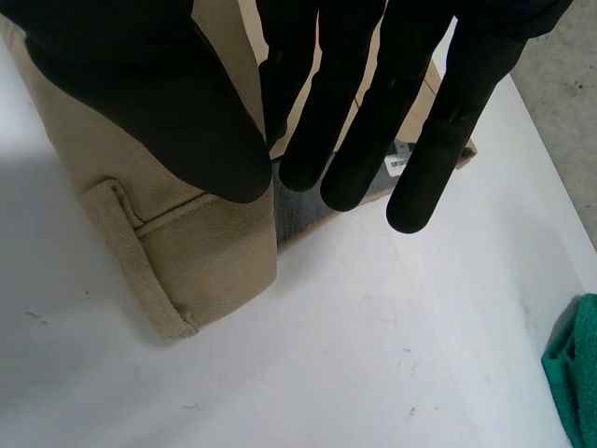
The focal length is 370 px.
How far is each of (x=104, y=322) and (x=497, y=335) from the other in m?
0.297

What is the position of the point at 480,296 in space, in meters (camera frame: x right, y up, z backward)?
(0.155, -0.063, -0.306)

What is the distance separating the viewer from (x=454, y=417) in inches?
9.24

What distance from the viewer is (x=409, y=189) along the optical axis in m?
0.119

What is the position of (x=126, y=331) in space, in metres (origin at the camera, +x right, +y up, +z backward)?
(-0.062, -0.041, -0.134)

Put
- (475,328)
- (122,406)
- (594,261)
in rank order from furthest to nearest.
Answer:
(594,261), (475,328), (122,406)

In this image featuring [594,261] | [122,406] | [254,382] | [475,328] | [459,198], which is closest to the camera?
[122,406]

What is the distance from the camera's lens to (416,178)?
11.8 centimetres

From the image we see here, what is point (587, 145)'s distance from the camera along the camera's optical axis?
0.594 meters

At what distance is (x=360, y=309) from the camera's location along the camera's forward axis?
21.2 cm

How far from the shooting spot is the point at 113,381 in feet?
0.417

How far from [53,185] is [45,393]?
2.81 inches

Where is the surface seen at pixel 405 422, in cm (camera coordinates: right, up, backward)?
(6.2, -11.4, -20.6)

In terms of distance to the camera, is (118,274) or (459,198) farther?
(459,198)

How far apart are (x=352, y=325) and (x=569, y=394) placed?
0.836 feet

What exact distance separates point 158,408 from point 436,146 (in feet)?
0.435

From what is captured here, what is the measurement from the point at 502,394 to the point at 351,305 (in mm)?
167

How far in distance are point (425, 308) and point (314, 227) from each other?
0.348 feet

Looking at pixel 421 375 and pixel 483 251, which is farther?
pixel 483 251

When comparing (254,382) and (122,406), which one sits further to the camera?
(254,382)

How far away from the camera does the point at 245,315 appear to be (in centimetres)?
16.6

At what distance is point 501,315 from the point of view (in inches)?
12.52

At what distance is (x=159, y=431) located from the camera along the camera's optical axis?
0.429 feet
